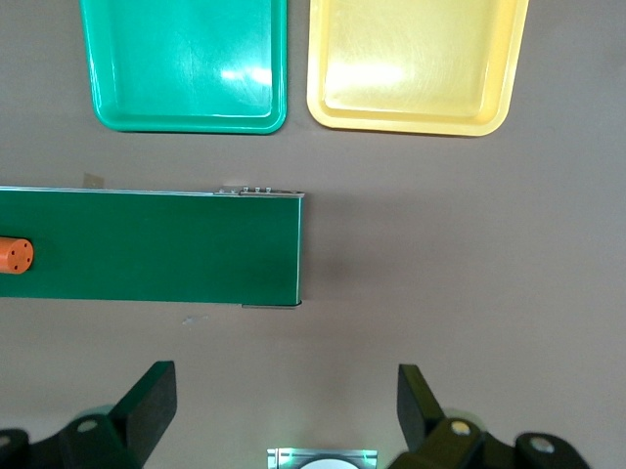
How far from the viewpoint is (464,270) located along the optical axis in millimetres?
582

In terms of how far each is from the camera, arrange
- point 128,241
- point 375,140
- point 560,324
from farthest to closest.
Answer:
point 560,324 → point 375,140 → point 128,241

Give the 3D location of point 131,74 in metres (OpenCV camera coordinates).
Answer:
(-0.247, -0.217, 0.503)

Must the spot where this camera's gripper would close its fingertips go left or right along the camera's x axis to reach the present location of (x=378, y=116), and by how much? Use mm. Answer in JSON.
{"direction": "right", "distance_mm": 95}

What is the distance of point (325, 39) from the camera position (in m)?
0.485

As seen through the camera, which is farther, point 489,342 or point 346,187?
point 489,342

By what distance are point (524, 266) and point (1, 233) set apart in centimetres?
74.1

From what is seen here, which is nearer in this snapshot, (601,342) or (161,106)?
(161,106)

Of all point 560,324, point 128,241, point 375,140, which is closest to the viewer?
point 128,241

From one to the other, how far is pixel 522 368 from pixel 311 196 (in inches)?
18.06

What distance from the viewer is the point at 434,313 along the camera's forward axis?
602mm

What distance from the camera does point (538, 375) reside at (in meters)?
0.635

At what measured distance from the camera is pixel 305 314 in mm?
602

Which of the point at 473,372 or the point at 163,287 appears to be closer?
the point at 163,287

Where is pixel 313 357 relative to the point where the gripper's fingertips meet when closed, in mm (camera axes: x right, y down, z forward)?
(7, 140, 459)

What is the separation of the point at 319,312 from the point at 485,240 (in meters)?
0.277

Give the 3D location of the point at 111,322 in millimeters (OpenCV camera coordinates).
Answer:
(-328, 140, 605)

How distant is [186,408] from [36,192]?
41.6 centimetres

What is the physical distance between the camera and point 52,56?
49.8cm

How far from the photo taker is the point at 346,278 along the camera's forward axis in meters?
0.586

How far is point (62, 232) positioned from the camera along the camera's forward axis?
489 mm

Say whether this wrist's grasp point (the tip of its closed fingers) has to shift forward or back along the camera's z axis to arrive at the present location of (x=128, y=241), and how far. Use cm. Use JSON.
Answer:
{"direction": "forward", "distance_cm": 32.9}

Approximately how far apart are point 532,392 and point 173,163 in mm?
693

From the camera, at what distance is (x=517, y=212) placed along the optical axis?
0.558 metres

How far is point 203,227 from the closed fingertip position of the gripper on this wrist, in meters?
0.359

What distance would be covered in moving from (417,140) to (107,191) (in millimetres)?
418

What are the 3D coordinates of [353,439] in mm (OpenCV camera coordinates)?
(68, 362, 670)
